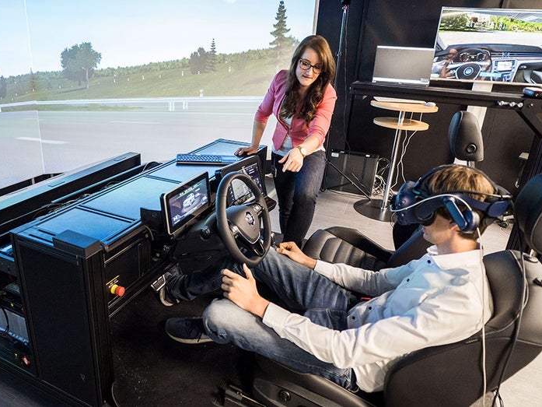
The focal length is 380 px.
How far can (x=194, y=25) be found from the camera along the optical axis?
16.4ft

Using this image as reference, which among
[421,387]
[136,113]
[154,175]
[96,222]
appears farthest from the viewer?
[136,113]

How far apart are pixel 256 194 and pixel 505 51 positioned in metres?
3.83

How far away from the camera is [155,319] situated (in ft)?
7.12

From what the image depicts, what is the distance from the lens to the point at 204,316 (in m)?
1.48

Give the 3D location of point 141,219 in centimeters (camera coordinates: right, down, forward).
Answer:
(-54, 7, 154)

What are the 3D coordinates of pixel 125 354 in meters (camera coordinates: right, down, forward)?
(-0.74, 0.77, 1.89)

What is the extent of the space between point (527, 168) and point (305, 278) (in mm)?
3185

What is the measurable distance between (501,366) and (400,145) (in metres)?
3.81

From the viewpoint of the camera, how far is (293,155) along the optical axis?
2.23 m

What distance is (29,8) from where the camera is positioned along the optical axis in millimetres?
3870

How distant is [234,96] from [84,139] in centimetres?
253

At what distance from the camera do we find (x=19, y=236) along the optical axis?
4.31 ft

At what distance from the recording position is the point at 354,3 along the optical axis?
4317 mm

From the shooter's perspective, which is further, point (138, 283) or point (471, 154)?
point (471, 154)

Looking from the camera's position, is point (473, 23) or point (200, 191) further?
point (473, 23)

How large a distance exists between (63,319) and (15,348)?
51 cm

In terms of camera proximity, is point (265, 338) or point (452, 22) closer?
point (265, 338)

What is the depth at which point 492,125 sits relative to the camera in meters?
4.39

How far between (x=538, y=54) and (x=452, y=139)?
95.3 inches

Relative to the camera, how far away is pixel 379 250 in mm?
2223

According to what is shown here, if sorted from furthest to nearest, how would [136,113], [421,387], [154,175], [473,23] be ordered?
[136,113], [473,23], [154,175], [421,387]

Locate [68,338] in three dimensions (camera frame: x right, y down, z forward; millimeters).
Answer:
(-788, 524, 1424)
